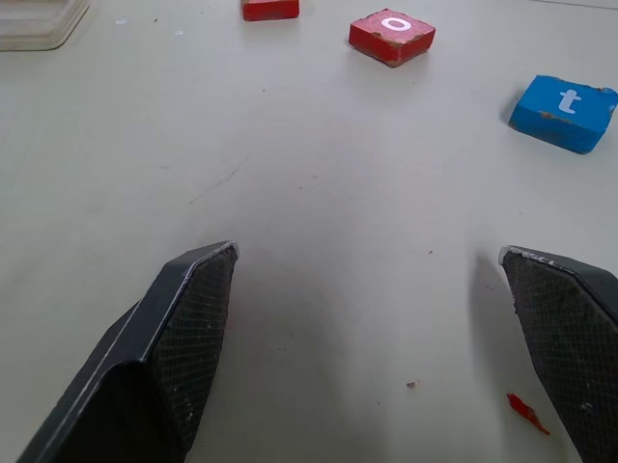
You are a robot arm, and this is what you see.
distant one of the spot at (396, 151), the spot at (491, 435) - the spot at (396, 151)
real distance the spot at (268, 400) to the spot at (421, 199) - 79 millimetres
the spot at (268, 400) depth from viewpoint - 87 millimetres
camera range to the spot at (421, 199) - 127 millimetres
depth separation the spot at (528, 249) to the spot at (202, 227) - 30 millimetres
